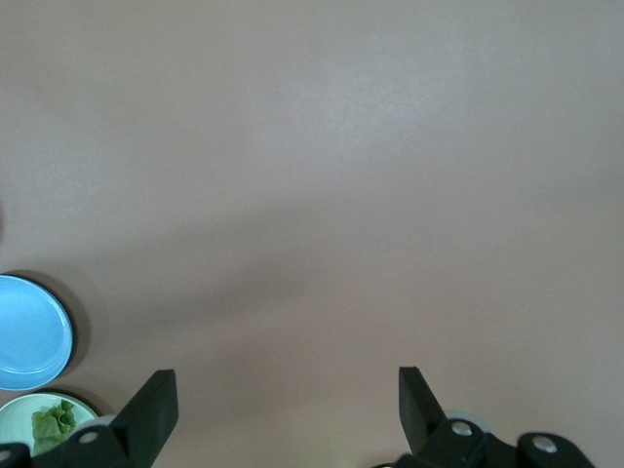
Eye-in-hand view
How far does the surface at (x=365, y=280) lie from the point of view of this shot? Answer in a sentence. In this image, the depth of the surface at (x=365, y=280) is roughly 611 mm.
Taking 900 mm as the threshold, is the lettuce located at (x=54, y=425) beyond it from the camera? No
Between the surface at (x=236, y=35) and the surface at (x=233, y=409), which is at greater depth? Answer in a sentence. In this photo, of the surface at (x=236, y=35) and the surface at (x=233, y=409), the more distant one is the surface at (x=233, y=409).
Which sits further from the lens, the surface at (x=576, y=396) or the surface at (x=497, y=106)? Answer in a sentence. Comparing the surface at (x=576, y=396) and the surface at (x=497, y=106), the more distant object is the surface at (x=576, y=396).
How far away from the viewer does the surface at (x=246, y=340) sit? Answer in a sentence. From the viewpoint of this photo, the surface at (x=246, y=340) is 632 mm away.
